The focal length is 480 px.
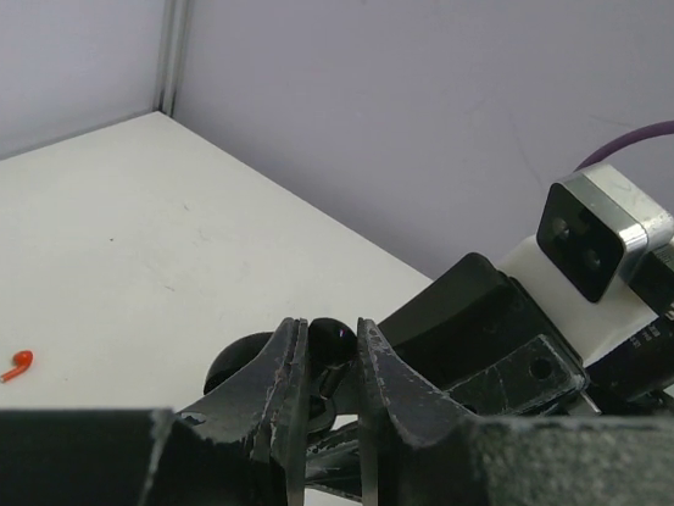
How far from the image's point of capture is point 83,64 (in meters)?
0.654

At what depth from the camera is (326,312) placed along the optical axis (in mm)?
595

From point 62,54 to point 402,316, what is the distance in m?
0.629

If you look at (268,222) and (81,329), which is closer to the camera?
(81,329)

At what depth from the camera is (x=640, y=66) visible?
0.539 m

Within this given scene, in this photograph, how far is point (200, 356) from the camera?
1.598 ft

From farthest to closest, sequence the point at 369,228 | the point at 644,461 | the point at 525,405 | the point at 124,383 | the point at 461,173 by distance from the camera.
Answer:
the point at 369,228 > the point at 461,173 > the point at 124,383 > the point at 525,405 > the point at 644,461

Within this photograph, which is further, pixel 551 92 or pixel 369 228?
pixel 369 228

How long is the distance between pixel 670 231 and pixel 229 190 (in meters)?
0.614

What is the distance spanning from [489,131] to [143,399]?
1.715 feet

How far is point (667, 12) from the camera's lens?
51.0cm

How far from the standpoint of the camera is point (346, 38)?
66.4cm

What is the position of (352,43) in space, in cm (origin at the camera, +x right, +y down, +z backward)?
(2.2, -28.6, -66.3)

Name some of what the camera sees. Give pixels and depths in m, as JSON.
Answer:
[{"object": "black earbud", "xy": [333, 340], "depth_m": 0.145}, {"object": "red earbud", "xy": [17, 366], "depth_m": 0.414}]

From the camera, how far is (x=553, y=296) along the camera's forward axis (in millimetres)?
206

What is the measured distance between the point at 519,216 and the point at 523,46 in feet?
0.712

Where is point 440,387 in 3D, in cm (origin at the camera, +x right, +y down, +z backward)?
(4.6, 5.9, -20.9)

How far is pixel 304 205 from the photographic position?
749 millimetres
